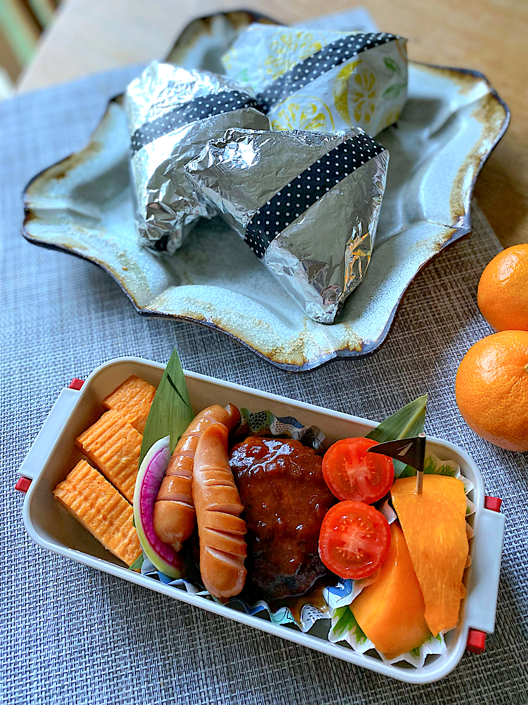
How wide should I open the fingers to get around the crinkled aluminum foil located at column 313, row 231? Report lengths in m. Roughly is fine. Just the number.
0.09
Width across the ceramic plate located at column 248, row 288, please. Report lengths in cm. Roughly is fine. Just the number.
23
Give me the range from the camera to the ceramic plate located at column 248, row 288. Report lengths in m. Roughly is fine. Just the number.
0.38
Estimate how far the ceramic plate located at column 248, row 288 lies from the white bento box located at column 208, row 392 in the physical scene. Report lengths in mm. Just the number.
83
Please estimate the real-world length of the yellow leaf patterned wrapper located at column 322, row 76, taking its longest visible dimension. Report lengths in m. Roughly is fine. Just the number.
0.09
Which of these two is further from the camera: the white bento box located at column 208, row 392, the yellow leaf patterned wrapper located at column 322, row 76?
yellow leaf patterned wrapper
